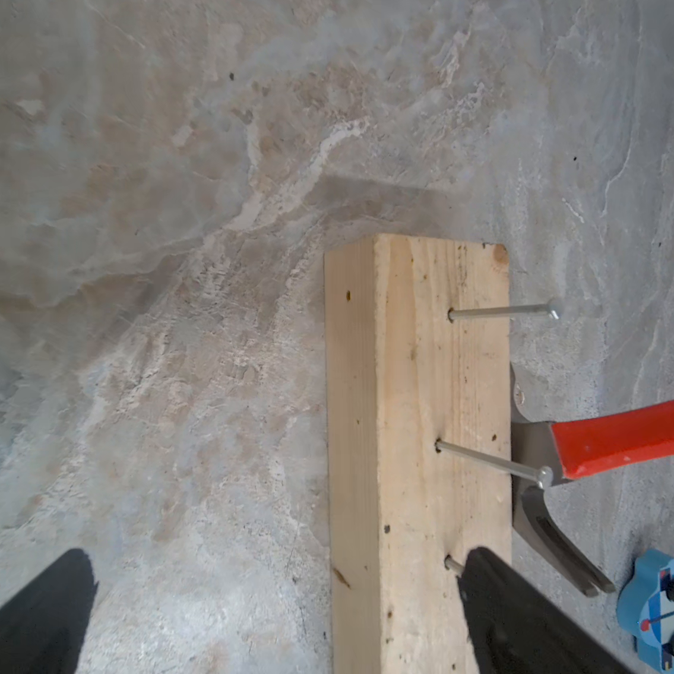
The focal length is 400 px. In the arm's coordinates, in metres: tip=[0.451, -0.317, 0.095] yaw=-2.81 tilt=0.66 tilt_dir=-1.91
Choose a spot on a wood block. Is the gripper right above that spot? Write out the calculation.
Wood block: at (416, 370)
Going straight down, the gripper lands at: (199, 471)
Error right in the image ~ 0.082 m
Error up in the image ~ 0.038 m
Image right, in the arm's axes = (cos(yaw), sin(yaw)) = (cos(-2.81), sin(-2.81)) = (-0.946, -0.326)
Image up, in the arm's axes = (-sin(yaw), cos(yaw)) = (0.326, -0.946)
Move = error right * image right + error up * image up = 0.082 * (-0.946, -0.326) + 0.038 * (0.326, -0.946) = (-0.065, -0.063) m
Target = tip + move = (0.451, -0.317) + (-0.065, -0.063) = (0.386, -0.380) m
Distance to move = sqrt((-0.065)**2 + (-0.063)**2) = 0.091 m
Lined up (within 0.02 m)? 0.091 >= 0.02, so no
